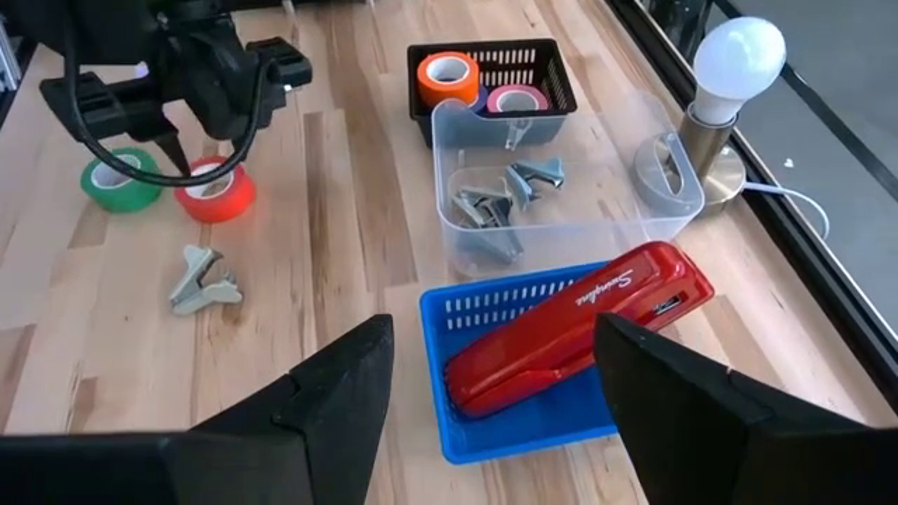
Packing a shelf left to right in the order shown in the photo, does the red stapler go in after or before the silver stapler remover?

After

The red stapler is not as close as the orange roll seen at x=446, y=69 to which side edge of the photo, left or right?

Left

If the red stapler were perfectly sharp in this shot, would any blur on the silver stapler remover come from it being behind the focus or in front of the focus?

Behind the focus

If the wrist rolled 180 degrees so the camera is upside down, would the orange roll show up to the right or left of the silver stapler remover?

Left

Trimming the picture strip by strip from its bottom, does the red stapler survive longer than the orange roll?

No

